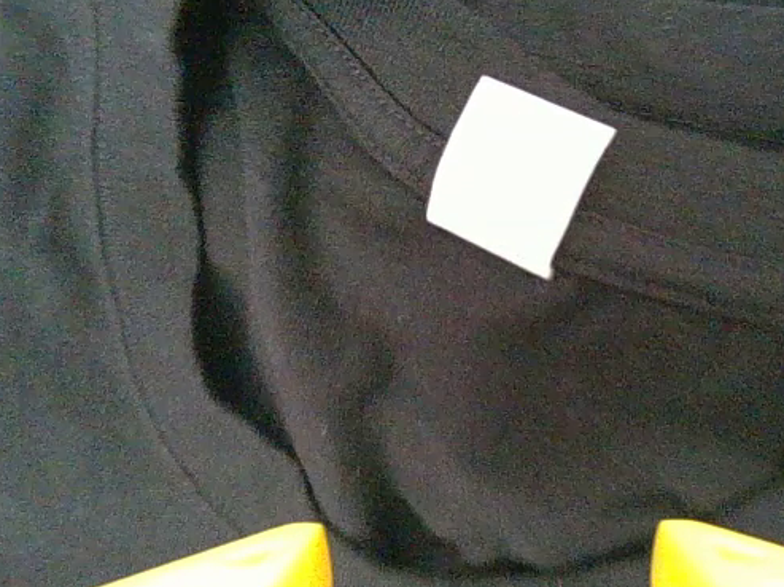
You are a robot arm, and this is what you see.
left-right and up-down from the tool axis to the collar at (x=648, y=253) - Right 3.1 cm, up 3.1 cm
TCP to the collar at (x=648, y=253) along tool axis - 4.6 cm
